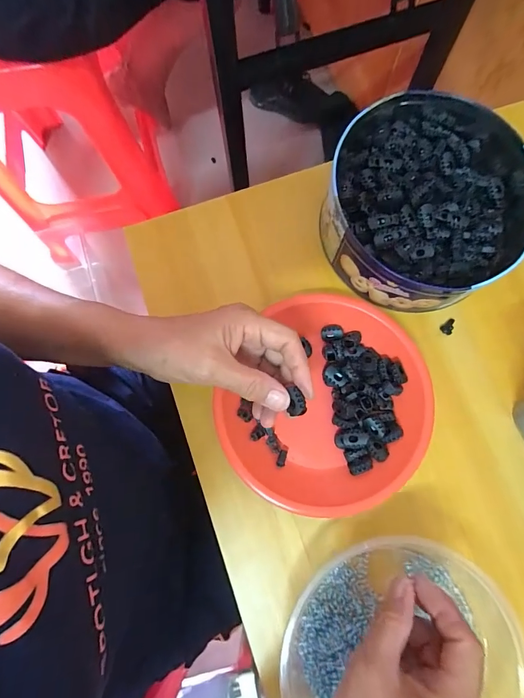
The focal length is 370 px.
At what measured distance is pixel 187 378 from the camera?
10.53 inches

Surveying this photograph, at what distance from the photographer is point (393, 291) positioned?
327 millimetres

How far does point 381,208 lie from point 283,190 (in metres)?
0.109

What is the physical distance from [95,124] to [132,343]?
0.562m

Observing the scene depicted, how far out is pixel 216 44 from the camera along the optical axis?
697 mm

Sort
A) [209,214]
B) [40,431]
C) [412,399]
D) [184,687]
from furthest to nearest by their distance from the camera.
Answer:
1. [184,687]
2. [209,214]
3. [412,399]
4. [40,431]

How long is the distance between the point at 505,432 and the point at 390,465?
123mm

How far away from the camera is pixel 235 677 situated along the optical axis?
1.988ft

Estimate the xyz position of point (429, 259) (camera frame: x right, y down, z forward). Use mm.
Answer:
(156, -83, 334)

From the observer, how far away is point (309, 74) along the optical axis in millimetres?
1006

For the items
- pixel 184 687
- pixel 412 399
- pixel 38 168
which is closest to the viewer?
pixel 412 399

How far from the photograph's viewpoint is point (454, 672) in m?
0.209

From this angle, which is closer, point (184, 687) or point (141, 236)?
point (141, 236)

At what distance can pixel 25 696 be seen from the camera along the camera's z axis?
0.156m

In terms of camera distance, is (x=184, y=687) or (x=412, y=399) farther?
(x=184, y=687)

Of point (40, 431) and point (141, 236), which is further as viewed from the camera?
point (141, 236)

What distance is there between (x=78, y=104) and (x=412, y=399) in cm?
67.1

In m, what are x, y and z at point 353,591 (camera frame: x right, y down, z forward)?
(0.081, 0.212, 0.320)

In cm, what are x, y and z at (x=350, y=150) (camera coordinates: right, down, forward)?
(9.0, -20.1, 36.3)

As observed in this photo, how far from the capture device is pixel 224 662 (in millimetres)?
615

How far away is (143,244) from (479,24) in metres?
0.584

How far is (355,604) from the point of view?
12.47 inches

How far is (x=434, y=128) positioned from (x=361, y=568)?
431 mm
